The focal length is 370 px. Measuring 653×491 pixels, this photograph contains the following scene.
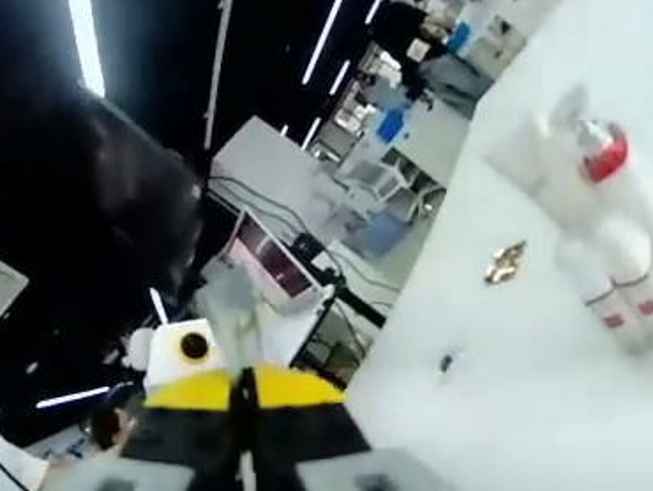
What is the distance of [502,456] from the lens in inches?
10.15

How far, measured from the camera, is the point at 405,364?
1.809ft

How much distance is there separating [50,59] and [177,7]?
1141 millimetres

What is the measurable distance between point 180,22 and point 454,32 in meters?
2.175

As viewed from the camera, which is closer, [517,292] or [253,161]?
[517,292]

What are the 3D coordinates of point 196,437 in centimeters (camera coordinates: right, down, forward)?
(-2.7, 4.6, 7.5)

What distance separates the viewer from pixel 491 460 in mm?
266

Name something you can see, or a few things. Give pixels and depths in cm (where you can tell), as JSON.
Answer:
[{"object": "small gold square", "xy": [505, 262], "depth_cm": 47.6}, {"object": "tiny packet", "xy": [447, 359], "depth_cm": 45.4}, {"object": "pack", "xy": [230, 311]}]

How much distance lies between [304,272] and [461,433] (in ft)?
1.583

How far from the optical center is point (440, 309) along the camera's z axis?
1.871ft

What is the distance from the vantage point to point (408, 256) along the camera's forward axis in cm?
325.7

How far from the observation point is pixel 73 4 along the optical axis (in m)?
1.244

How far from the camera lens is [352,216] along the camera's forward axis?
4.305m

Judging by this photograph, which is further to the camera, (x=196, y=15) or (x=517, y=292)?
(x=196, y=15)

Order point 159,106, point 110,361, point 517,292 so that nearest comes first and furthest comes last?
point 517,292 → point 159,106 → point 110,361

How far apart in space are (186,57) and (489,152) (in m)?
3.322

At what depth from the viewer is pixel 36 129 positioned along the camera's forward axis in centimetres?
186.5

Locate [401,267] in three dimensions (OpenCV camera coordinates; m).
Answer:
(0.669, 0.202, 3.248)
